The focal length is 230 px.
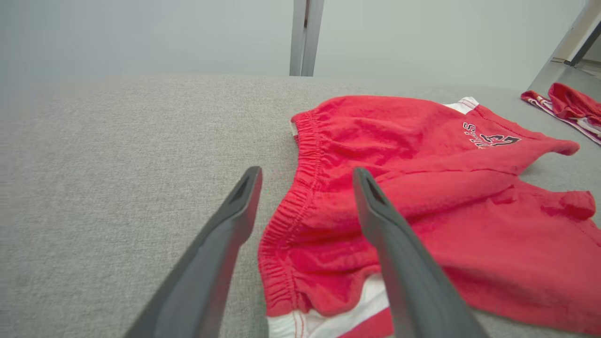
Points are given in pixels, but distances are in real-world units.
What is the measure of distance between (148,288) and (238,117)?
7.33 inches

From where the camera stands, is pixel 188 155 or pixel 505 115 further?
pixel 505 115

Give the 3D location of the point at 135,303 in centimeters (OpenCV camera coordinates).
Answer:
(-9.5, 8.3, 12.6)

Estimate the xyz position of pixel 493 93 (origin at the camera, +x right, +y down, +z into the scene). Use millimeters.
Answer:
(403, -142, 467)

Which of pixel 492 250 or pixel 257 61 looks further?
pixel 257 61

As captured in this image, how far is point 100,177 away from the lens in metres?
0.184

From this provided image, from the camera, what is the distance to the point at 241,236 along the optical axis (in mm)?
79

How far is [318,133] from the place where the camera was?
203mm

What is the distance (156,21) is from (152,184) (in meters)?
0.573

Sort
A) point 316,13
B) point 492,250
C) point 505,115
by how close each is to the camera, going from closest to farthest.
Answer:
point 492,250 → point 505,115 → point 316,13

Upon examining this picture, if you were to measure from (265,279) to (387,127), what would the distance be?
6.62 inches

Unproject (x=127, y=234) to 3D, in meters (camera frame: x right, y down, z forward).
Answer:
(-0.119, 0.051, 0.153)

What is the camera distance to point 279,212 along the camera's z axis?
0.151m

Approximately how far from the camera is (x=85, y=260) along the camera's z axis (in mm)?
138

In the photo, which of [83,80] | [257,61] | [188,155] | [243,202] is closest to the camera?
[243,202]

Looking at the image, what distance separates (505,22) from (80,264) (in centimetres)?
112.7

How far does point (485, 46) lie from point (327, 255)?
984mm

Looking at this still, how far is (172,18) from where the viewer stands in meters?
0.555

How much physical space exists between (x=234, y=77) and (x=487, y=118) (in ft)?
1.241

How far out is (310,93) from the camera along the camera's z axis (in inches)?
13.34

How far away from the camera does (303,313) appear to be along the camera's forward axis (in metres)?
0.126

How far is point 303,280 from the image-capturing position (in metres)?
0.137

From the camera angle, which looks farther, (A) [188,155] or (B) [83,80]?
(B) [83,80]
